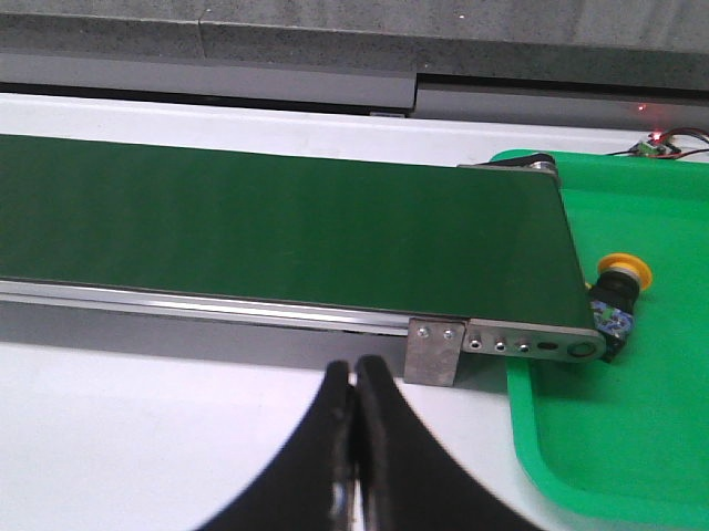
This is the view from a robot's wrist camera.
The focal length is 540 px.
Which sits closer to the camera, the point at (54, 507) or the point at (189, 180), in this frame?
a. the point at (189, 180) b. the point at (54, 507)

b. the point at (54, 507)

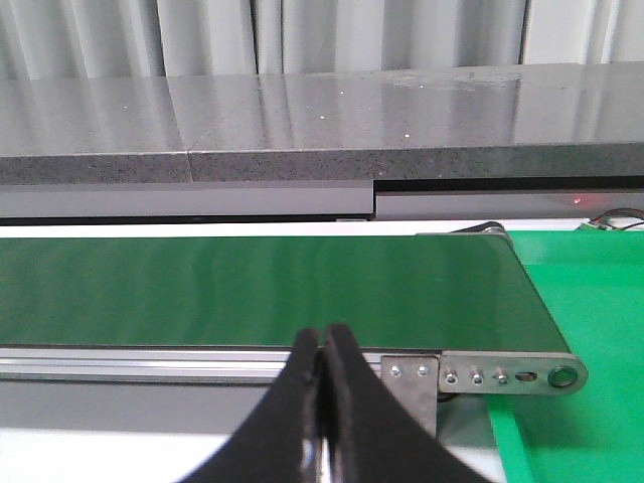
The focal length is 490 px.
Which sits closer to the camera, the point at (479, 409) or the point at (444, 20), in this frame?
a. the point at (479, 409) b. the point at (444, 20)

a. the point at (479, 409)

